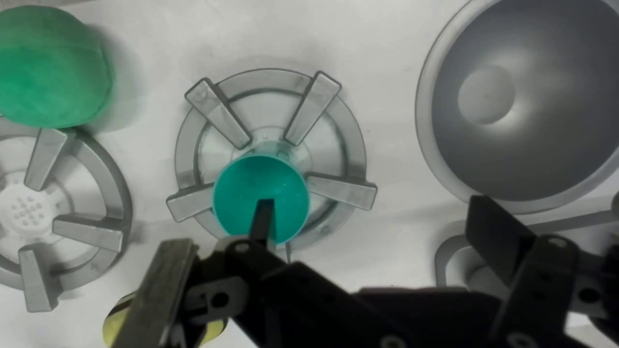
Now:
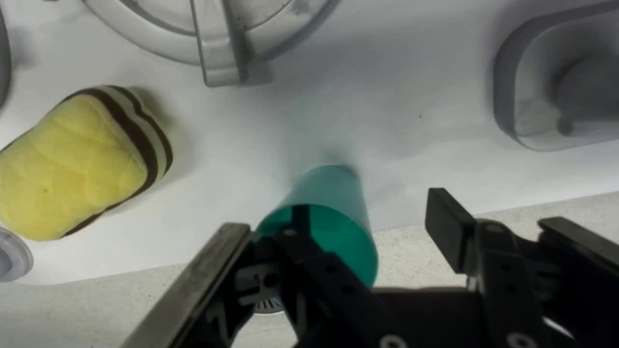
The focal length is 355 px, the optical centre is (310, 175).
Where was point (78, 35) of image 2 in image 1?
[177, 225]
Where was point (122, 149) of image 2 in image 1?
hidden
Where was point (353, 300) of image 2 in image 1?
on the gripper
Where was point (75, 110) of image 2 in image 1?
hidden
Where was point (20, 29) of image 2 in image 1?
[138, 220]
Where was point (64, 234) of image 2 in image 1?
out of view
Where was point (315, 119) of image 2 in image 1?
hidden
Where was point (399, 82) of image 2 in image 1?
[379, 264]
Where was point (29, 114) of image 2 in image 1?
[125, 270]
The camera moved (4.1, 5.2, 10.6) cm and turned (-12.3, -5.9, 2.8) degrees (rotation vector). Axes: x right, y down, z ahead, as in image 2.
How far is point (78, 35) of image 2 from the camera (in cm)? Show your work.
In image 1: (177, 225)
Lens distortion: small
Without the rotation = (177, 225) rotated by (12.3, 5.9, -2.8) degrees = (219, 153)
Shift in x = 219 - 78 = 141 px
Pixels from centre = 219 - 310 = -91 px
Depth = (focal length * move right - pixels from centre * move ahead) / shift = (355 * 4.1 - (-91) * 10.6) / 141 = (1455.5 - (-964.6)) / 141 = 2420.1 / 141 = 17.2 cm
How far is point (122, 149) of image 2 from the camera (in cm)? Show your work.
In image 1: hidden, so can't triangulate
Estimated depth ≈ 15.1 cm
